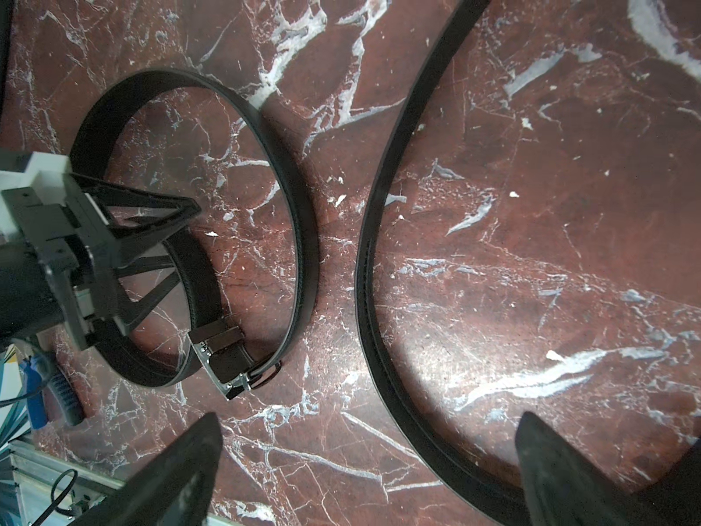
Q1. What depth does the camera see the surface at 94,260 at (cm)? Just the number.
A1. 18.7

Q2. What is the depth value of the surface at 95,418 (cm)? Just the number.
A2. 43.4

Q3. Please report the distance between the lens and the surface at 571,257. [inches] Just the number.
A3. 6.9

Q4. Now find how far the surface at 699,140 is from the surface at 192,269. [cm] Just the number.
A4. 36.7

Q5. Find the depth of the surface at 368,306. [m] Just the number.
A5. 0.224

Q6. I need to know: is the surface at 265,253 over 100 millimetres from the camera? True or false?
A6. true

